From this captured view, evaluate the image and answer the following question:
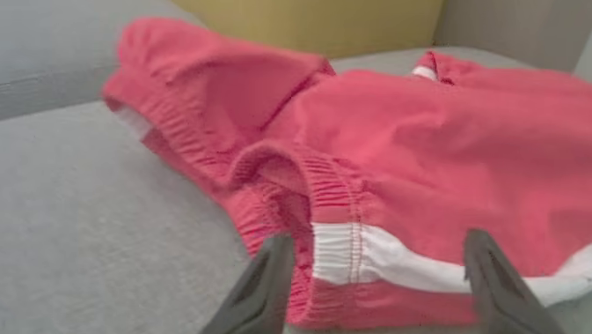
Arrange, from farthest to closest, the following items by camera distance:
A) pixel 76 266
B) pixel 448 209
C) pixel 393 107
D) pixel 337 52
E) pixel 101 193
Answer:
pixel 337 52 > pixel 101 193 > pixel 393 107 > pixel 76 266 > pixel 448 209

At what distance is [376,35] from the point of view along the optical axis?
631 mm

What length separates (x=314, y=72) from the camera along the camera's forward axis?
0.784ft

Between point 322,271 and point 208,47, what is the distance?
130 mm

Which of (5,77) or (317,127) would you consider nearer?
(317,127)

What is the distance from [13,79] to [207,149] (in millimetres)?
324

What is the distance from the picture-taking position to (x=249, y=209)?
195 millimetres

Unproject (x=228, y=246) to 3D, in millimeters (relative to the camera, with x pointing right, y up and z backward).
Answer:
(-31, -37, -208)

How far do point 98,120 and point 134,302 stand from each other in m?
0.17

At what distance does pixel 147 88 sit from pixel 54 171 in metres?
0.08

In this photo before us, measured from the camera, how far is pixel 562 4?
1.959 feet

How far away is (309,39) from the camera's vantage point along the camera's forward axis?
1.887 feet

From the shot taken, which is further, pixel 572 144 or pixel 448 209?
pixel 572 144

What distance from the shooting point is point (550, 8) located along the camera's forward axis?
1.950 feet

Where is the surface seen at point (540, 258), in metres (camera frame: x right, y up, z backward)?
(0.120, -0.045, -0.192)

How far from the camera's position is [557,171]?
218mm

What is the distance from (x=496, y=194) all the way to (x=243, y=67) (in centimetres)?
14.1

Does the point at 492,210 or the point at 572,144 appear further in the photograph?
the point at 572,144

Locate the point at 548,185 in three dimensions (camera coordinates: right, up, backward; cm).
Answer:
(13.8, -0.9, -21.7)

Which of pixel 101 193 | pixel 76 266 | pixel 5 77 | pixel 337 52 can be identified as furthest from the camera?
pixel 337 52

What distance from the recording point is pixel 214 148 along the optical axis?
21.4 cm

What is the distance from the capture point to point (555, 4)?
1.948 ft

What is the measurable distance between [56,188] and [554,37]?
685 mm
